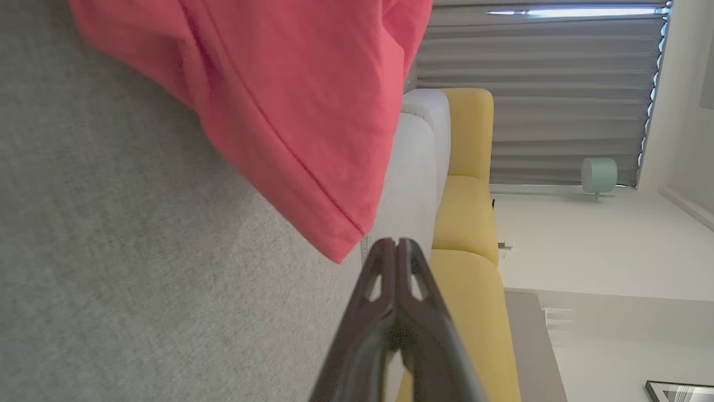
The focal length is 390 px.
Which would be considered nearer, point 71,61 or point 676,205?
point 71,61

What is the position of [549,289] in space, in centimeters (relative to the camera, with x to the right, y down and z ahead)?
(100.2, 45.8, 191.7)

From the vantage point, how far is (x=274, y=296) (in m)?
0.227

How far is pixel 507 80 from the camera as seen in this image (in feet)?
11.061

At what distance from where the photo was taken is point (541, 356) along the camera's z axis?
58.87 inches

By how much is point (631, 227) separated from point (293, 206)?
313.8 cm

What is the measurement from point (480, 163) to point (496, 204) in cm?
54.6

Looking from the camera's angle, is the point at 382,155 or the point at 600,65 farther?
the point at 600,65

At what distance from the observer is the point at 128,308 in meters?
0.136

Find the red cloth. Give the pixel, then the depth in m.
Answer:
[265, 44], 0.095 m

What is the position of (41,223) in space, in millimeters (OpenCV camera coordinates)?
(-86, 6, 111)

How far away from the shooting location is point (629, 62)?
121.29 inches

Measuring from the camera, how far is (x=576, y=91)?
3.252 m

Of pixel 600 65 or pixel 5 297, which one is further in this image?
pixel 600 65

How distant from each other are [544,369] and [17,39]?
1699 mm

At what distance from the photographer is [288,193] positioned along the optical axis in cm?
12.0

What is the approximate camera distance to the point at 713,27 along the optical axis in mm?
2741
